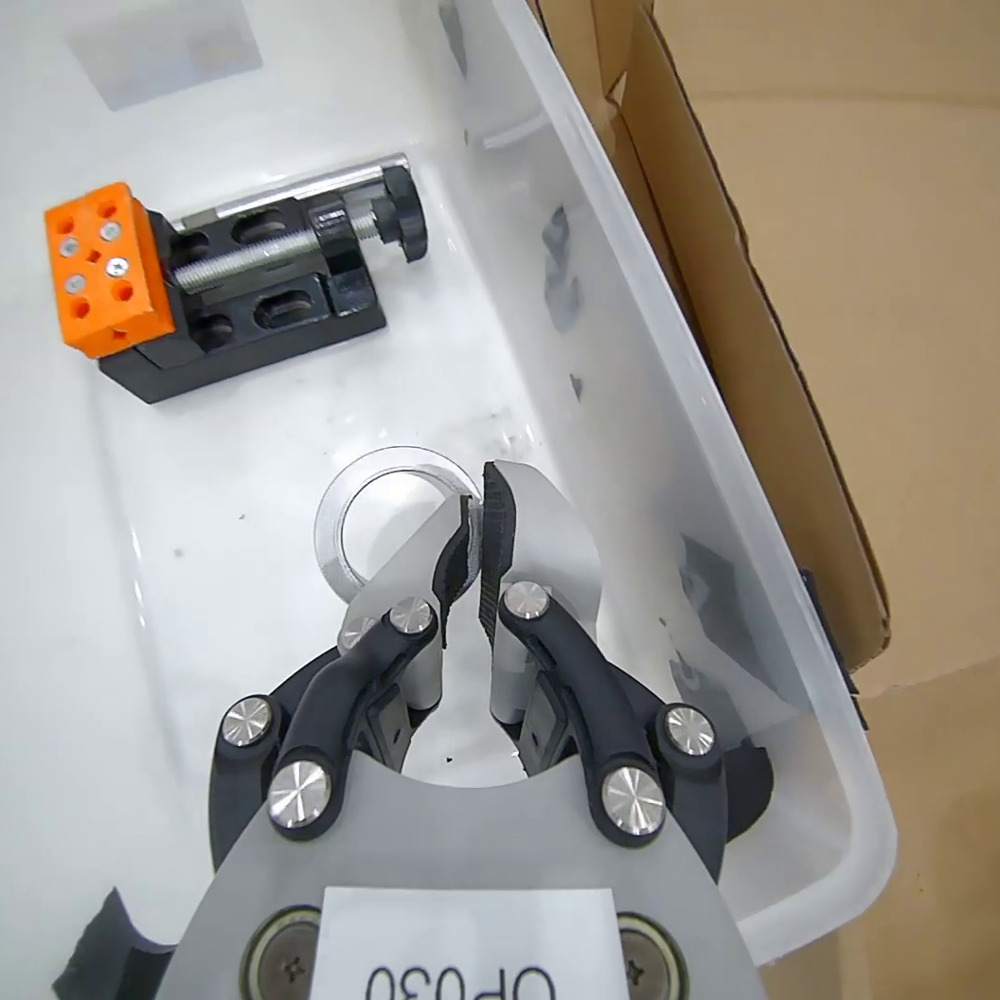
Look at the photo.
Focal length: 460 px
- How do I get the cardboard box located at (598, 57) to the location of the orange block located at (114, 307)? Answer in camera directions: left/right, up/down, forward/back.
- left: 16.1 cm / down: 9.4 cm / back: 0.6 cm
- Considering only width, is the orange block located at (114, 307) narrow enough to pass between fingers opened to 1 cm?
- nope
